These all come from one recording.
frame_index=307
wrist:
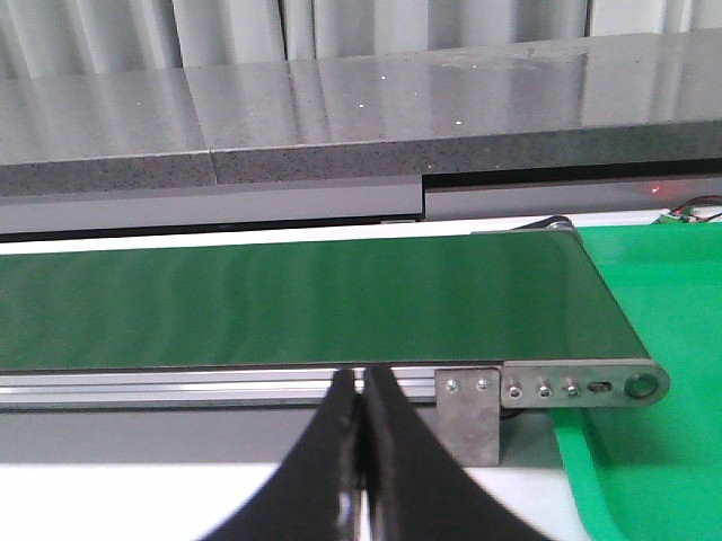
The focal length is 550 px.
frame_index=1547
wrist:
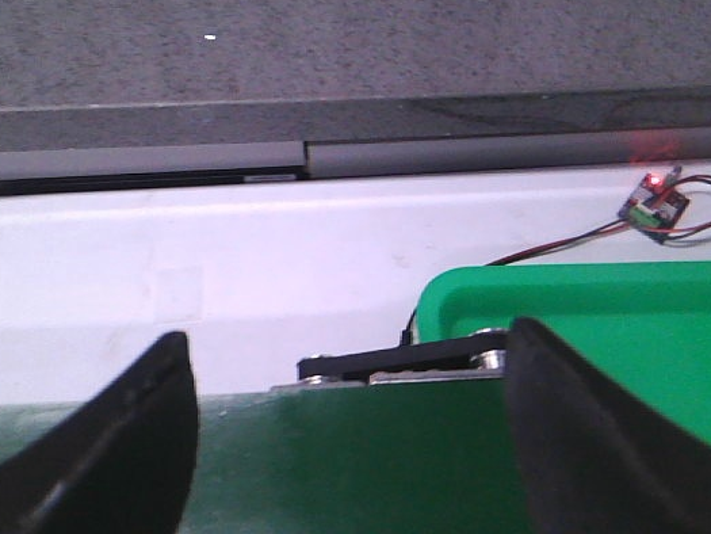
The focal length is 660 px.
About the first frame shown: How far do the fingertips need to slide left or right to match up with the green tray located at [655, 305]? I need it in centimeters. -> Right: 22.9 centimetres.
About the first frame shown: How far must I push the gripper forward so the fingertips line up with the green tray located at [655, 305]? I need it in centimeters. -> 29.1 centimetres.
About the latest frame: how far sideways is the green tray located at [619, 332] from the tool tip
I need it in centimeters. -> Right: 17.1 centimetres.
